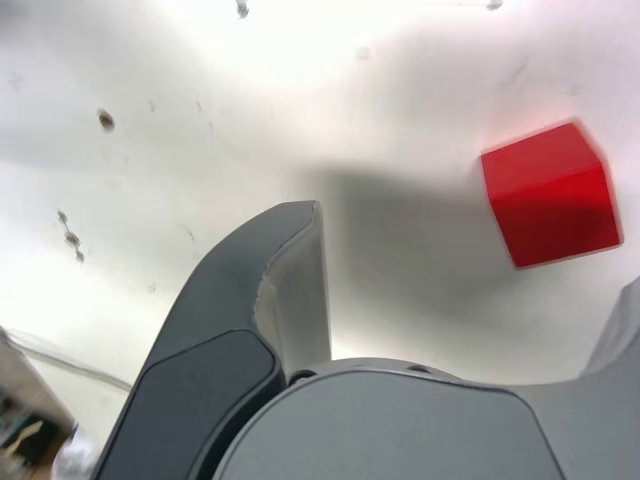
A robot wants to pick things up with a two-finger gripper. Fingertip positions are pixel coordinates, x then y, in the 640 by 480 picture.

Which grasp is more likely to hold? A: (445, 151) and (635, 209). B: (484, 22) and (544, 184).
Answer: A

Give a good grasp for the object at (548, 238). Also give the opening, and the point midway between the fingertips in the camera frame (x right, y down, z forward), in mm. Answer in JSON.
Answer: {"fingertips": [[469, 208], [624, 158]], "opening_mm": 62, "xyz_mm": [98, -24, 171]}

